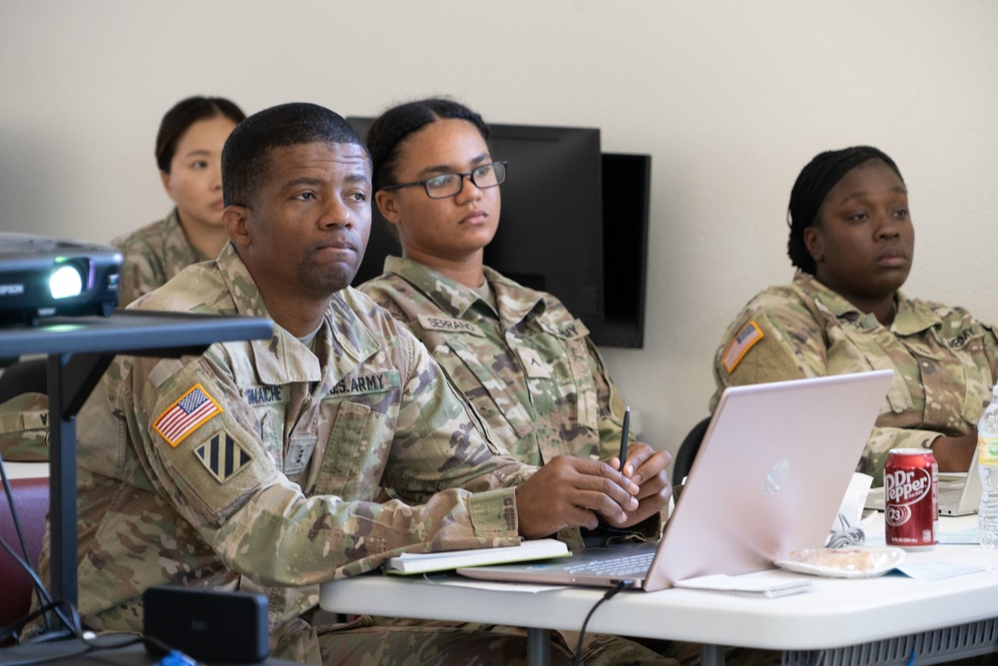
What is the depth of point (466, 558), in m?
3.781
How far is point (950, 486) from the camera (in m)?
4.257
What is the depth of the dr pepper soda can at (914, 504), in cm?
395.8
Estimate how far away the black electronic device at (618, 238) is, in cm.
568.3
